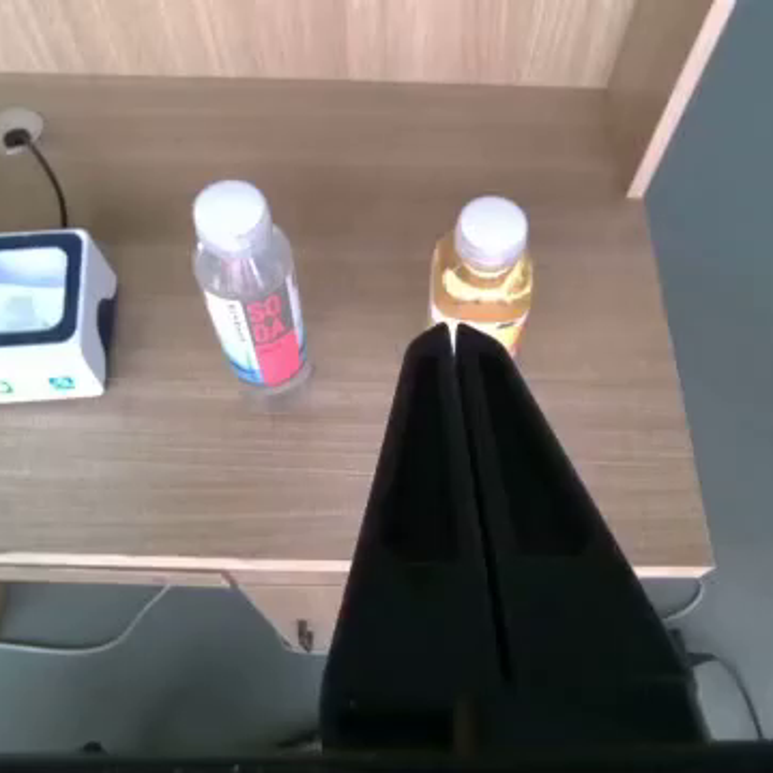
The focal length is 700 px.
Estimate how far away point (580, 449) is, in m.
0.524
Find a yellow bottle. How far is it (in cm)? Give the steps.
Pixel: (484, 275)
Edge pixels: (435, 252), (533, 284)
Apparent span = sqrt((533 - 435)**2 + (284 - 252)**2) = 103 px
Real span ~ 6.1 cm
Depth = focal length * real span / apparent span = 700 * 6.1 / 103 = 41.5 cm
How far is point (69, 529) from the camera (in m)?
0.491
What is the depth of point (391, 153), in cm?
66.9
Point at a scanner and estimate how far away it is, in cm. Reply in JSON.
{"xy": [24, 323], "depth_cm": 50.1}
